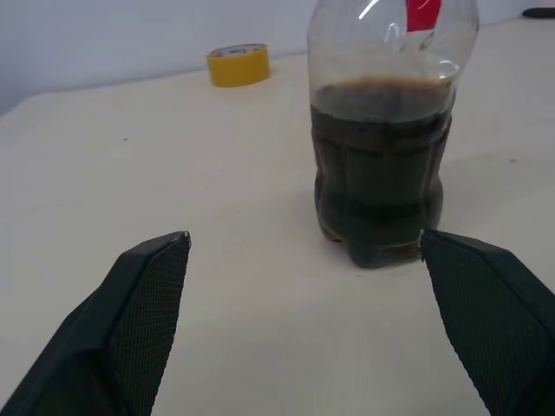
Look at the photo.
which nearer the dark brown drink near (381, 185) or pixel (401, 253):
dark brown drink near (381, 185)
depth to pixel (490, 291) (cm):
7.0
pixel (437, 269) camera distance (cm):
9.2
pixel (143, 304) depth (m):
0.069
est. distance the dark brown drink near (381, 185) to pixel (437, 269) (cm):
6.5
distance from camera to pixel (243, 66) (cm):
44.1
